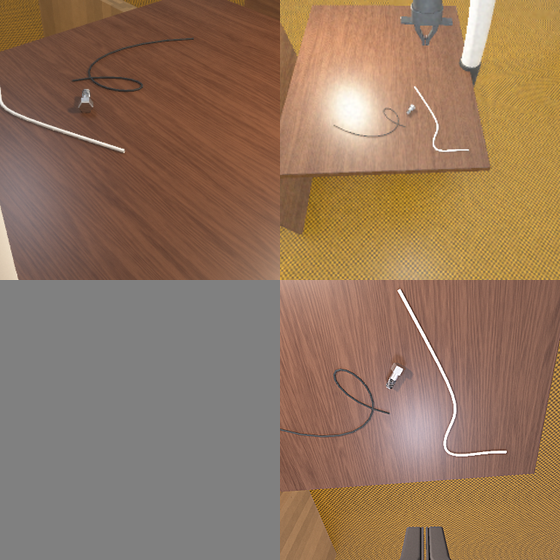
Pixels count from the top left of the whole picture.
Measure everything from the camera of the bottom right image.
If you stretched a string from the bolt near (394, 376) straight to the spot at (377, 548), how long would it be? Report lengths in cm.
203.2
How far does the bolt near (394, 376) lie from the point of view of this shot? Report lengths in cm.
36.5
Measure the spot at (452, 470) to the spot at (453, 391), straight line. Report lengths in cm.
16.9
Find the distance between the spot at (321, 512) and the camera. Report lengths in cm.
179.4
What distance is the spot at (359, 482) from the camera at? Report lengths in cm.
49.0
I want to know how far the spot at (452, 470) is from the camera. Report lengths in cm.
47.6
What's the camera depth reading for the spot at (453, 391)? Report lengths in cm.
39.4
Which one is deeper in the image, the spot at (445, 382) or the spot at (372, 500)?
spot at (372, 500)
